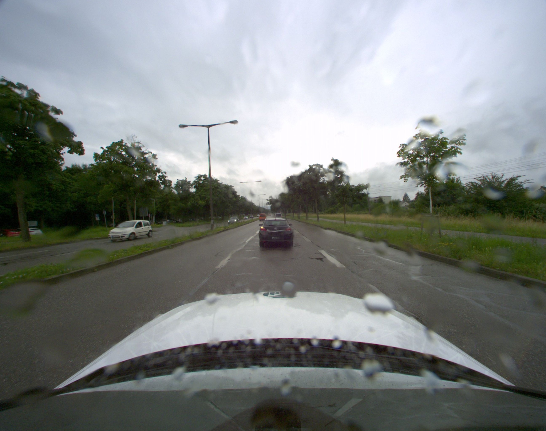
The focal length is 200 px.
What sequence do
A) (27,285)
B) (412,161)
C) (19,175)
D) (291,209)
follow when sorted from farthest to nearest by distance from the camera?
1. (291,209)
2. (19,175)
3. (412,161)
4. (27,285)

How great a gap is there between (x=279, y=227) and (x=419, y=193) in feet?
97.0

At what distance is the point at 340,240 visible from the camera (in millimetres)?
12145

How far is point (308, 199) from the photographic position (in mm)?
45684

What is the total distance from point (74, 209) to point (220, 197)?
31.4 meters

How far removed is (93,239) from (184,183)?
43.9m

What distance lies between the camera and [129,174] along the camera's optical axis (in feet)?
75.2

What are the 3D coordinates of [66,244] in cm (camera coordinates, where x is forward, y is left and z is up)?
(1673, 1720, -242)

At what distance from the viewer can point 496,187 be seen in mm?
20790

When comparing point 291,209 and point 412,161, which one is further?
point 291,209

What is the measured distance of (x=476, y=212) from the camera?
2179cm

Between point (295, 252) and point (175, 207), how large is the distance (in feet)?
173

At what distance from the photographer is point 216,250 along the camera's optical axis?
9.29 meters

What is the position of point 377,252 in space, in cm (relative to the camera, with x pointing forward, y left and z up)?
(825, -407, -151)

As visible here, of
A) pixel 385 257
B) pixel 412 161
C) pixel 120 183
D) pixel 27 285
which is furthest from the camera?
pixel 120 183

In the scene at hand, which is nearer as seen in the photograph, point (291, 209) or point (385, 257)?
point (385, 257)

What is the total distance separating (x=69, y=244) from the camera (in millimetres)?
17089

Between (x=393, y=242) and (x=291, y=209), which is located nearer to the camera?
(x=393, y=242)

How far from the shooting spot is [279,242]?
901 centimetres

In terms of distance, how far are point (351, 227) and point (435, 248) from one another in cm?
1023

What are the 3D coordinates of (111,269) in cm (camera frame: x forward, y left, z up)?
(603, 486, -162)

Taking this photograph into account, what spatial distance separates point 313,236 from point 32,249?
19.9 meters

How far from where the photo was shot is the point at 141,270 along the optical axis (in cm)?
586
